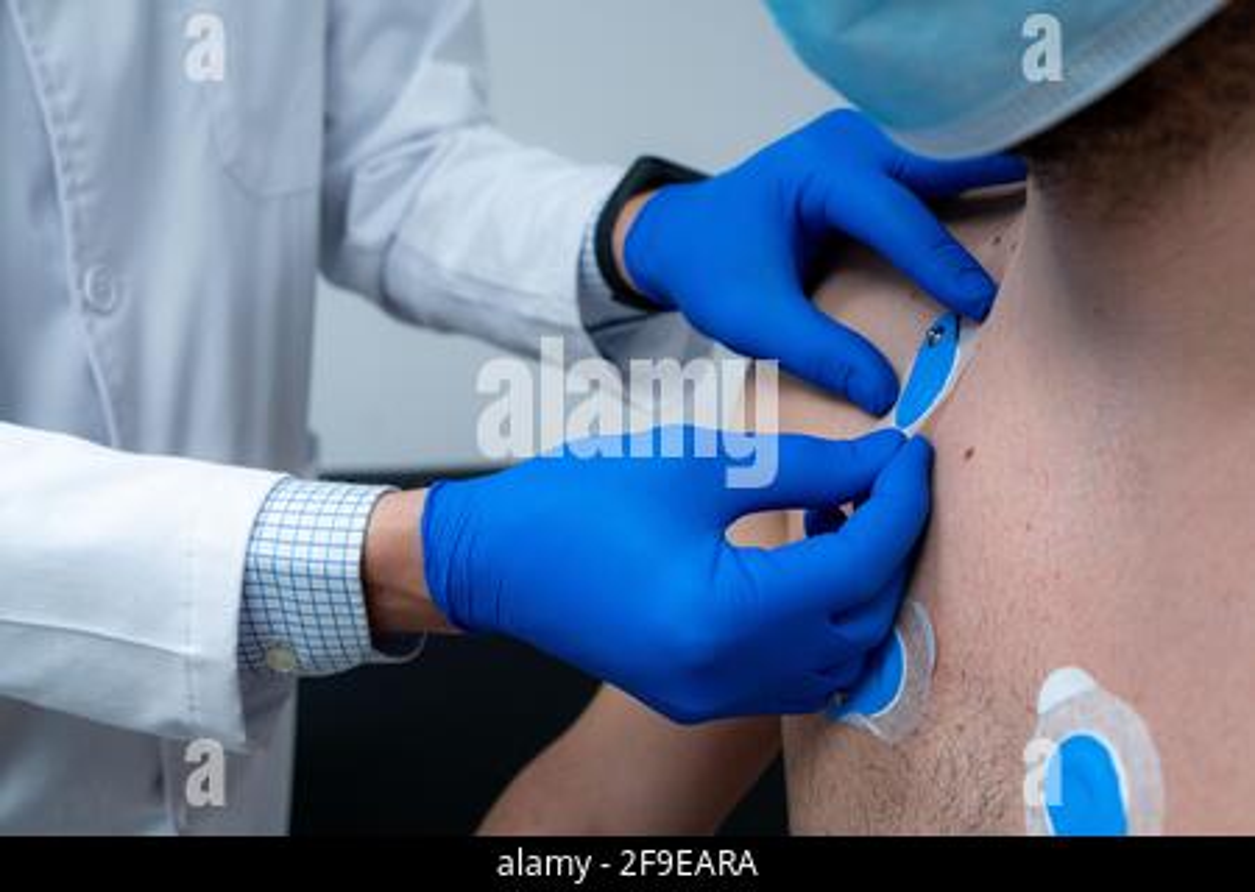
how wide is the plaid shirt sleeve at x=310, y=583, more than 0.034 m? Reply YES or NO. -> YES
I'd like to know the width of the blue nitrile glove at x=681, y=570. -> 0.106 m, roughly.
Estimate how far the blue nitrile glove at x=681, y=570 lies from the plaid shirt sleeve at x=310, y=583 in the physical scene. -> It's about 0.146 m.
